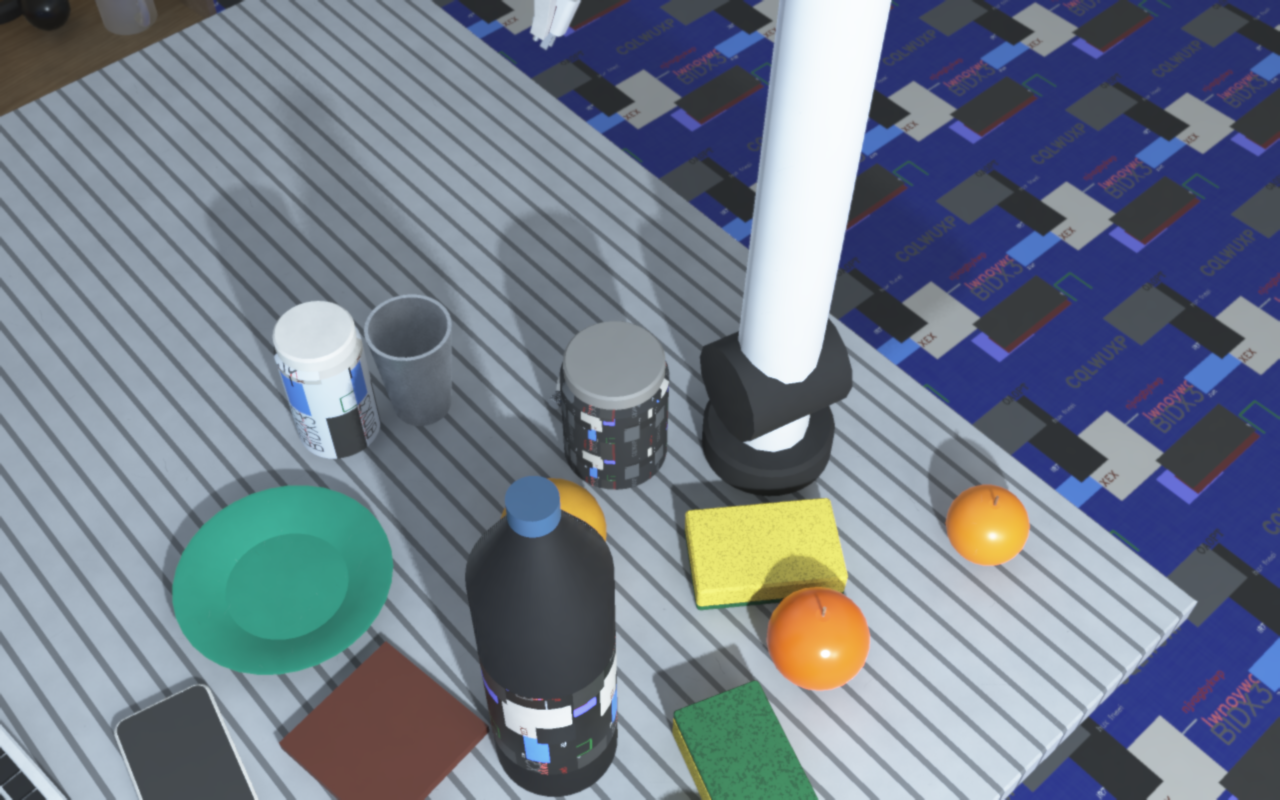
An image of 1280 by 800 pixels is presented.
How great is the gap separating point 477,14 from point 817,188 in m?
2.083

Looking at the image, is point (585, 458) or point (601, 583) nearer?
point (601, 583)

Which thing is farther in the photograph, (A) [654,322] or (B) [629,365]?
(A) [654,322]

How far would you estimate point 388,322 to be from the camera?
1.153 metres

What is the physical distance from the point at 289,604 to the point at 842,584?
42.0 centimetres

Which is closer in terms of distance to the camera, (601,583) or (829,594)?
(601,583)

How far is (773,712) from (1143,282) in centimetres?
164.9

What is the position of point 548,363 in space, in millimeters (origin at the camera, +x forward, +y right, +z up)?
(1231, -79, 32)

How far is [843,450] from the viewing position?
3.857ft

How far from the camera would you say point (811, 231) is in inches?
36.46

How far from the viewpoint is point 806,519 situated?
1100mm

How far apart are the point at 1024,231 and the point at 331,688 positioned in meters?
1.759

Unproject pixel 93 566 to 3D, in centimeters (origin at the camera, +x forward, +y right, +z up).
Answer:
(110.5, -42.5, -13.0)

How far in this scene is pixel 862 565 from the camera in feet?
3.637

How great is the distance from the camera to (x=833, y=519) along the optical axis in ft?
3.613

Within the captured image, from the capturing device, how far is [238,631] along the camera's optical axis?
3.493ft

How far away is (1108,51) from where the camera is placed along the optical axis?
9.081ft
